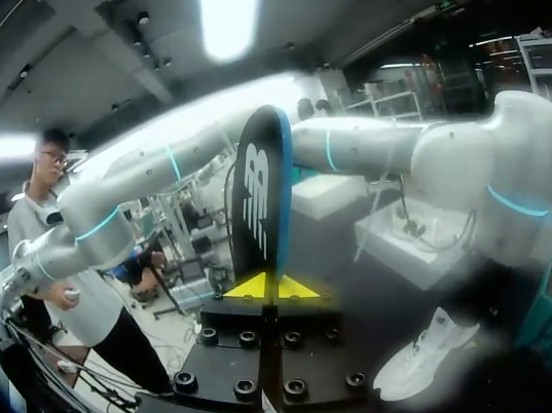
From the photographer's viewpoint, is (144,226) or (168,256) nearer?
(144,226)

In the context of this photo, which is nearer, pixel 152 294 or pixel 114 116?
pixel 152 294

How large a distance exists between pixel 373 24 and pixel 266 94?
2692 mm

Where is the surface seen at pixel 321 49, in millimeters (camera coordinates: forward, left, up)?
(3938, -1049, 3557)

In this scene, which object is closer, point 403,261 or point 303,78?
point 403,261

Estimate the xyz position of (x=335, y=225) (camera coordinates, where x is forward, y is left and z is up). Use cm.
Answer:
(104.6, -29.5, -9.6)

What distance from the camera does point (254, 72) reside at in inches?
159.08

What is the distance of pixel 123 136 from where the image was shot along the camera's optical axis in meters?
3.84

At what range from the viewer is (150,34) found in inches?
74.25

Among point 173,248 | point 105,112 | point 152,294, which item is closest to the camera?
point 173,248

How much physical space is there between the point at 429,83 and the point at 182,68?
14.168ft

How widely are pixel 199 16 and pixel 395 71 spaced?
3723 mm

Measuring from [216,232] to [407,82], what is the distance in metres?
3.84

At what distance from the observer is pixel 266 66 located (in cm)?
404.1

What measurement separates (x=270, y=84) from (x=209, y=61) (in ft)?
4.72

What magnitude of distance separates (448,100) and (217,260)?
417.0 centimetres

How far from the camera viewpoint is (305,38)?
3485 mm

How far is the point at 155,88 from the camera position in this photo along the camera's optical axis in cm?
310.5

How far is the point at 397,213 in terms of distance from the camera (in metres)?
0.73

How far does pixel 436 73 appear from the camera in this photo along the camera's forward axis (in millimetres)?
2180

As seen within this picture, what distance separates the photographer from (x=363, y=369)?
345 mm

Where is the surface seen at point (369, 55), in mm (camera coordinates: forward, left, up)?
(3586, -2073, 3260)

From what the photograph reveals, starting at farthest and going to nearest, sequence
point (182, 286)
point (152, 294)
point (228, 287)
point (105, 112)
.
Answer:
point (105, 112) → point (152, 294) → point (228, 287) → point (182, 286)
